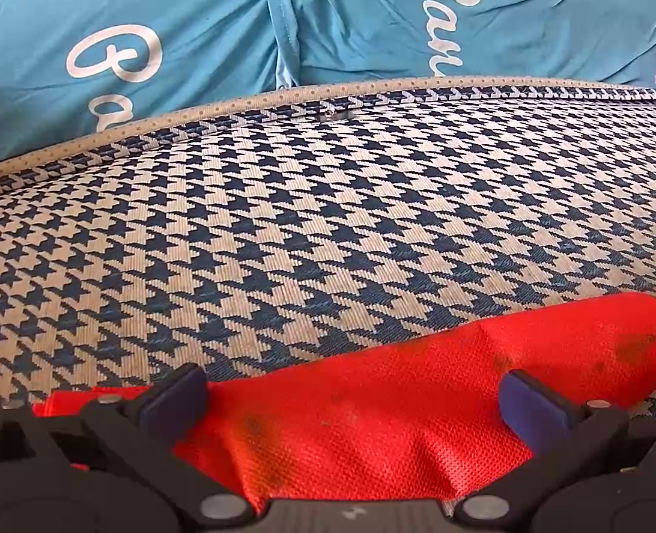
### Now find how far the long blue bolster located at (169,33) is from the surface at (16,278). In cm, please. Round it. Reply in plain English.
The Euclidean distance from the surface at (16,278) to the long blue bolster located at (169,33) measures 23 centimetres.

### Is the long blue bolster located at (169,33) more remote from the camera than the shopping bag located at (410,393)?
yes

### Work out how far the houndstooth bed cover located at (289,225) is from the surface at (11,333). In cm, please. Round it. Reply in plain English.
A straight line from the houndstooth bed cover located at (289,225) to the surface at (11,333) would be 17 centimetres long.

